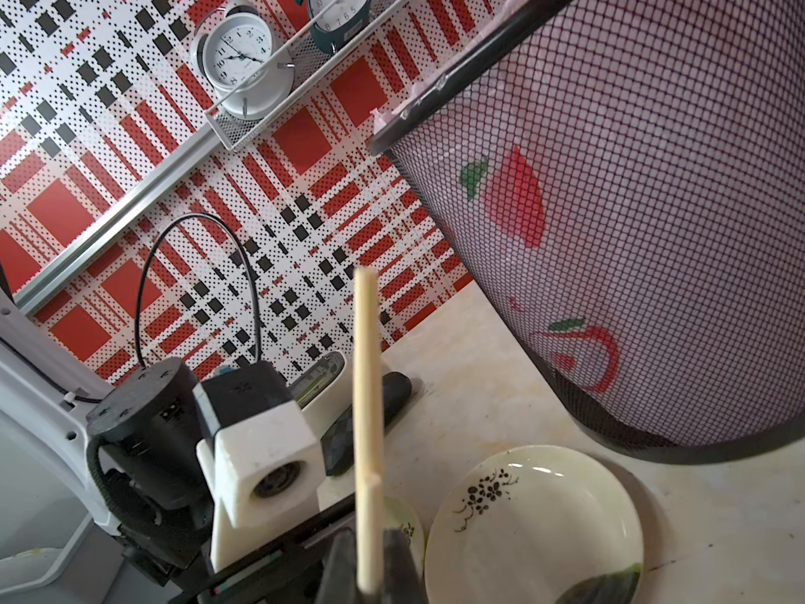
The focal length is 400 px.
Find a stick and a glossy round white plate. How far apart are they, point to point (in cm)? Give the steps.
Stick: at (369, 587), depth ≈ 7.6 cm
Glossy round white plate: at (536, 532), depth ≈ 29.2 cm
Gap across the image ≈ 15.1 cm
Depth gap = 29.2 - 7.6 = 21.6 cm
Straight-line distance = √(gap across the image² + depth gap²) = √(15.1² + 21.6²) = 26.4 cm
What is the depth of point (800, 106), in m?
0.174
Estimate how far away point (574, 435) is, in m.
0.337
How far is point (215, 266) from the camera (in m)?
0.679
